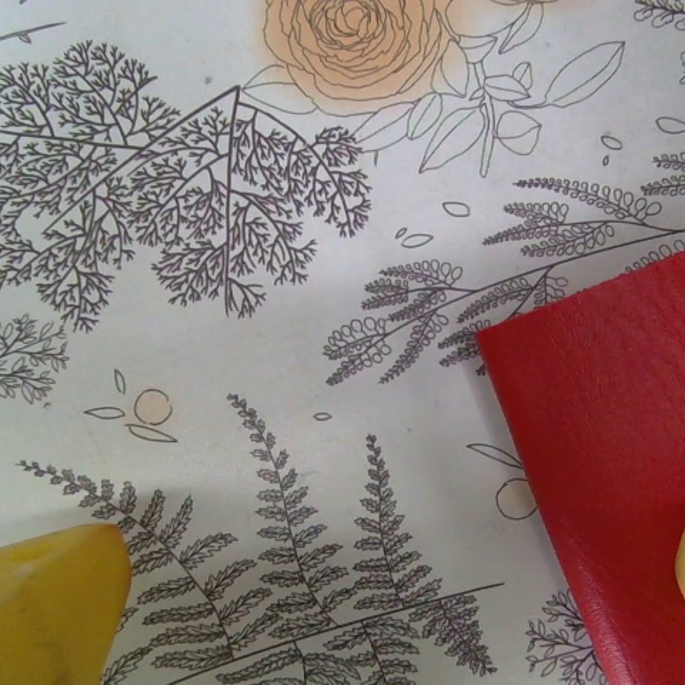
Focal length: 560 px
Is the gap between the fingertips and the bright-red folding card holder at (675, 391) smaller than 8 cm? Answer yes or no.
Yes.
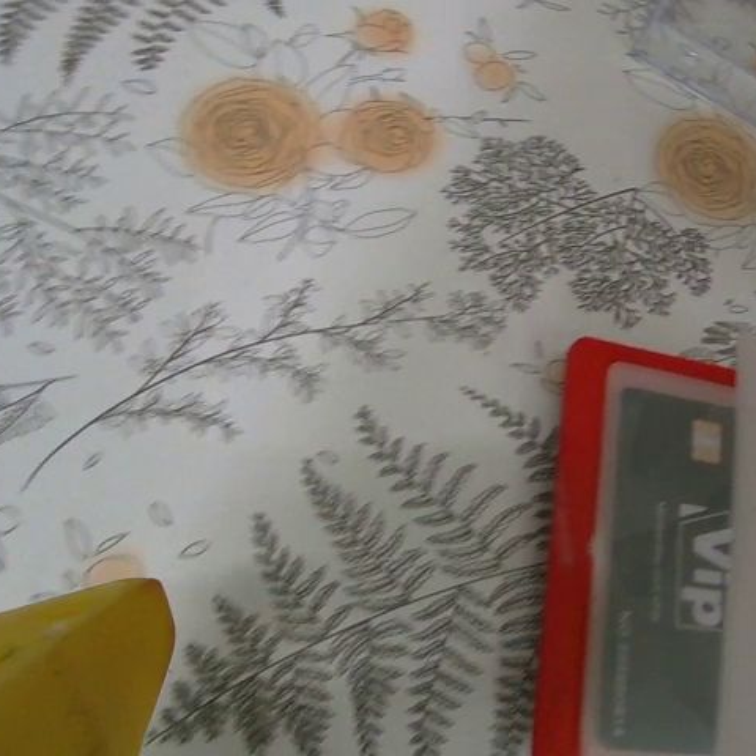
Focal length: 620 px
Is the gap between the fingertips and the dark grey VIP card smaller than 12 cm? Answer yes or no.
Yes.
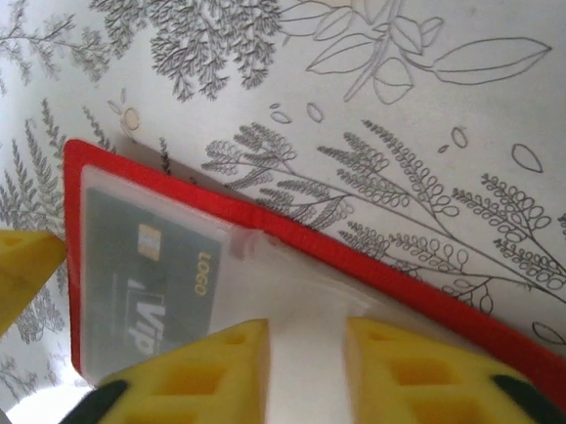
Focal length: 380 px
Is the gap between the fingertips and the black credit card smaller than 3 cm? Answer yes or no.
No.
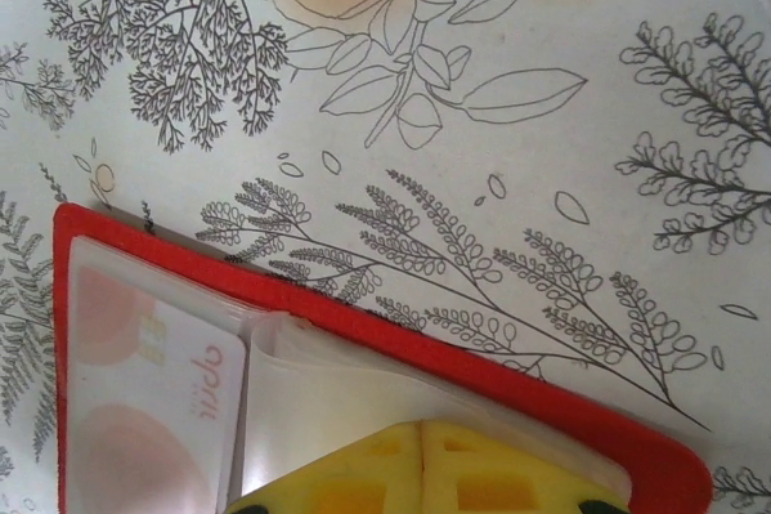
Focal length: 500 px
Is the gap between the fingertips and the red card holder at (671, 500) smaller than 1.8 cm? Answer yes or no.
No.
